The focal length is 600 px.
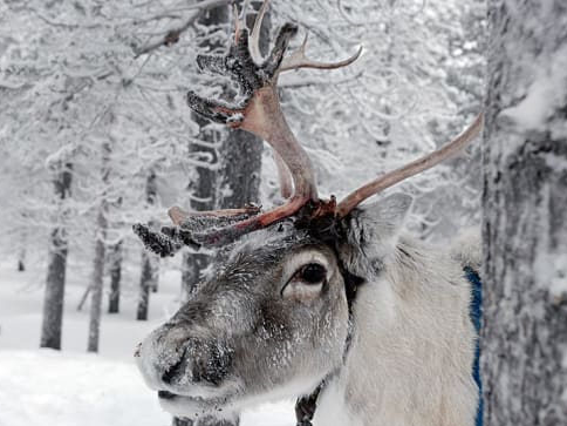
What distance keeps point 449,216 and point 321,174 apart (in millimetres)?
8475

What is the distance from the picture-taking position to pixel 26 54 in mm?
7208

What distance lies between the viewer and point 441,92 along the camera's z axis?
52.4 ft

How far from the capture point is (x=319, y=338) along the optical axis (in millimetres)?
2496

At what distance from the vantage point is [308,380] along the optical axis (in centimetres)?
253

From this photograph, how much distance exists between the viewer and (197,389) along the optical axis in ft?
7.45

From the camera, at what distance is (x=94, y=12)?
6.40 m

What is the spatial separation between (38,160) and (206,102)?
1294cm

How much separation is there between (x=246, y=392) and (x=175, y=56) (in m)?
6.08

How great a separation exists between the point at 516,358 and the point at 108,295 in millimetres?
28099

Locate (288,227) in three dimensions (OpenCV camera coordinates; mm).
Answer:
(24, 63, 2669)

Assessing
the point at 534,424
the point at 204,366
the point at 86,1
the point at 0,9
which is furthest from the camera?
the point at 0,9

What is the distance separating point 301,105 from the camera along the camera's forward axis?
887cm

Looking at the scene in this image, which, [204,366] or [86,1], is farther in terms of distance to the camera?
[86,1]

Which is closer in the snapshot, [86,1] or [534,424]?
[534,424]

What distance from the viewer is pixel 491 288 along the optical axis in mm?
1075

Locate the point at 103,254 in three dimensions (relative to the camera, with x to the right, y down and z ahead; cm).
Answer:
(-477, 109, 1609)

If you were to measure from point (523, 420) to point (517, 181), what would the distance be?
0.40 m

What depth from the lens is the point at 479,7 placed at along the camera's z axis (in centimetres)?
1627

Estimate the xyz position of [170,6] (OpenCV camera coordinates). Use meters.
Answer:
(-1.28, -2.34, 6.87)

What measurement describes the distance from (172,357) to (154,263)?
14779 mm

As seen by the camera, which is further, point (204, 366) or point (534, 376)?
point (204, 366)

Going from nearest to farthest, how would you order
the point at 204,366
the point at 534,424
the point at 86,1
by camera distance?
1. the point at 534,424
2. the point at 204,366
3. the point at 86,1
